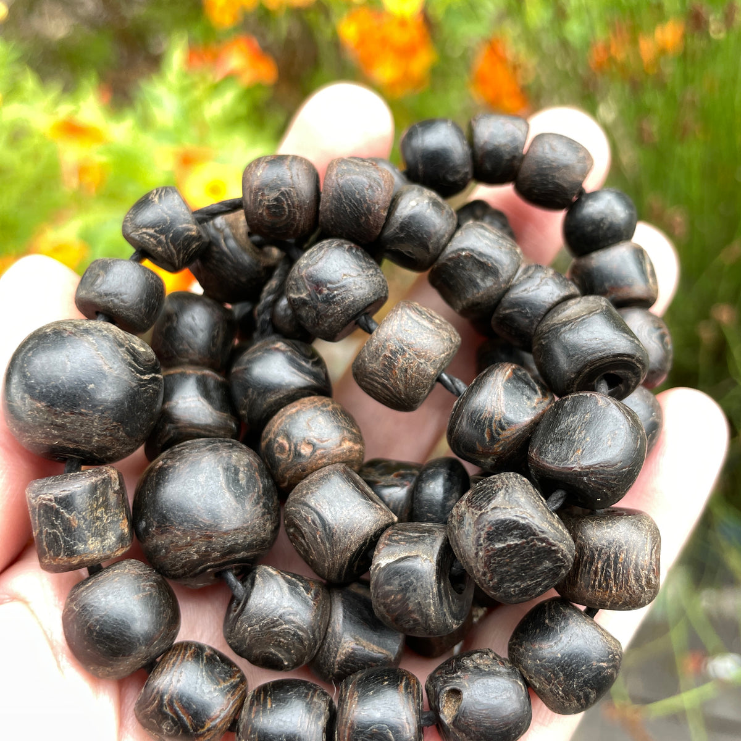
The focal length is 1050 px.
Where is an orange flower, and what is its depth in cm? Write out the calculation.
Position in the image: (498, 78)
Endpoints: (485, 45), (510, 112)
Apparent size = √((510 − 485)² + (112 − 45)²) = 72 px
True size ≈ 4.0 cm
Distance from the camera = focal length × true size / apparent size = 1050 × 4.0 / 72 = 58.3 cm
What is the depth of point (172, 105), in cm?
52.9
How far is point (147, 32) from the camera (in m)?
0.69
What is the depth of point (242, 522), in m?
0.38
